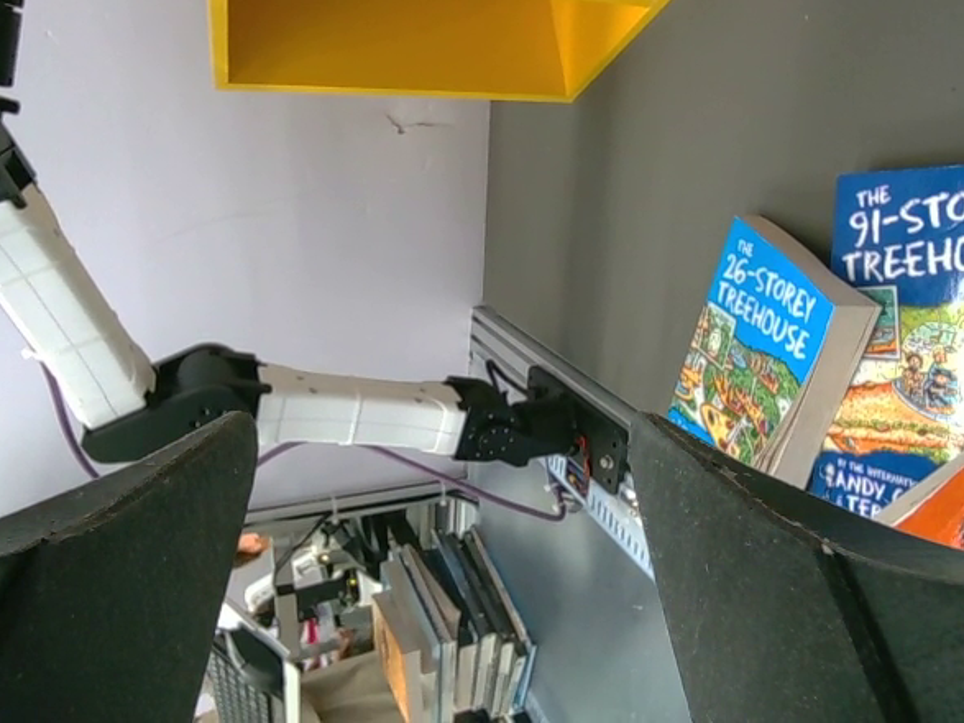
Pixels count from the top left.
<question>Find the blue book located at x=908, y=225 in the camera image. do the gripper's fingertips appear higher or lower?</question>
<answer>lower</answer>
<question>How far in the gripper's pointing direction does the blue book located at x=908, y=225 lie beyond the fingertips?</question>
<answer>168 mm</answer>
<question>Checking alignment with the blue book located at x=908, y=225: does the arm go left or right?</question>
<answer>right</answer>
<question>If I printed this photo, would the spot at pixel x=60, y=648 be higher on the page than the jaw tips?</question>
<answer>no</answer>
